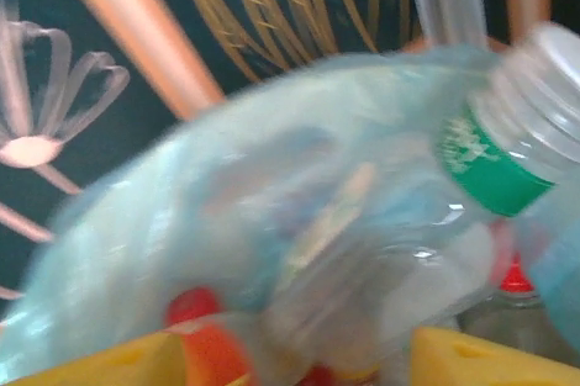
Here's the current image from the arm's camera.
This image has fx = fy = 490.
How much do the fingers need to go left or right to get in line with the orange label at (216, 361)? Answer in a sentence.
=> For the fingers to line up with the orange label at (216, 361), the hand should shift 2.8 centimetres to the left.
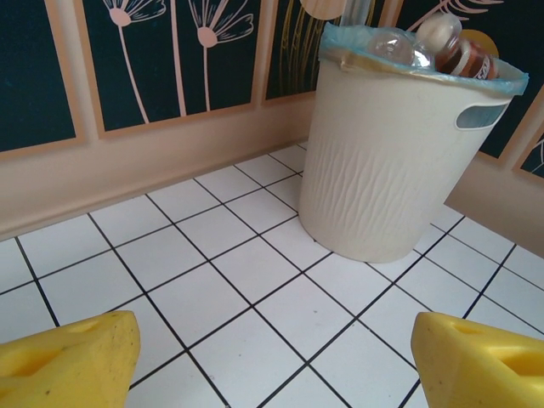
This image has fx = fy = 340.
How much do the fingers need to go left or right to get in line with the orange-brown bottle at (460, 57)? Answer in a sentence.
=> For the fingers to line up with the orange-brown bottle at (460, 57), the hand should shift 20.7 centimetres to the right.
